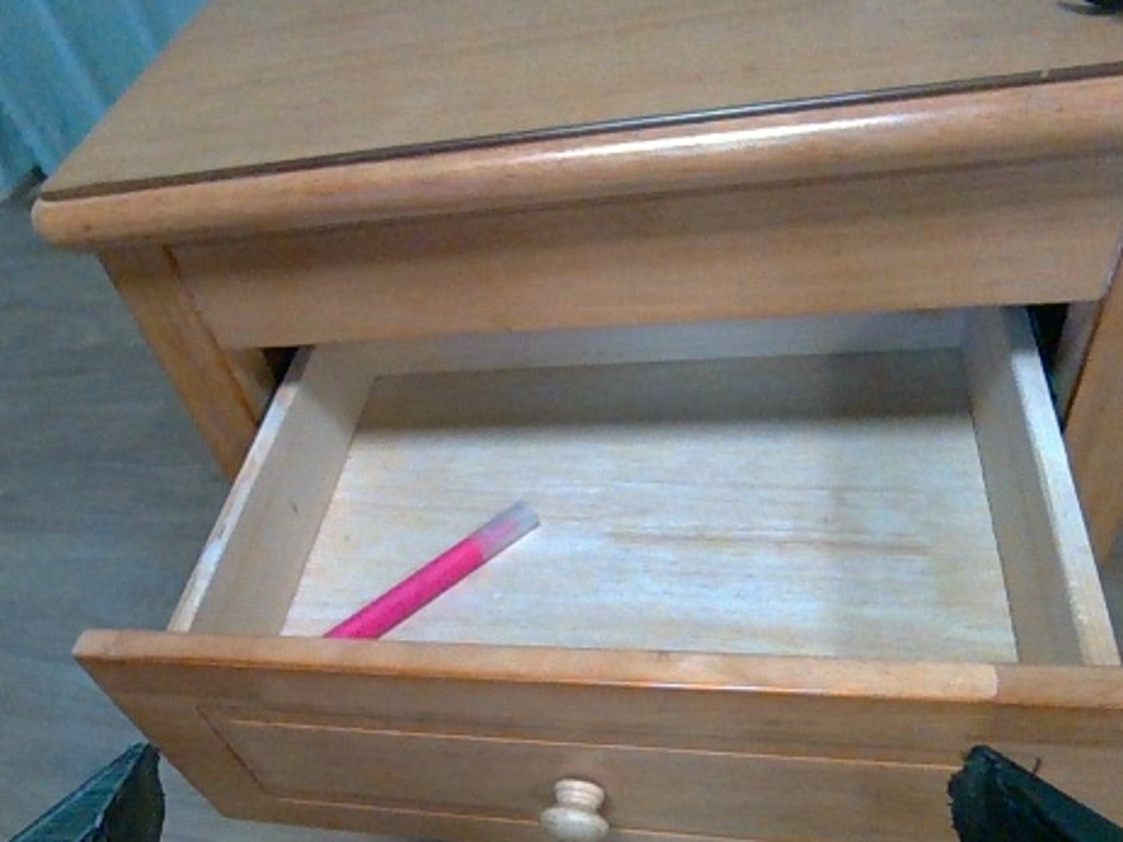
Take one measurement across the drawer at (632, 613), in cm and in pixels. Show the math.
Physical size ≈ 35.8 cm
Endpoints: (80, 642), (1100, 590)
Size in the image = √((1100 − 80)² + (642 − 590)²) = 1021 px
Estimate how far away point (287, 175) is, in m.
0.379
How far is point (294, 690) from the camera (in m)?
0.342
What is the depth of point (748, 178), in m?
0.336
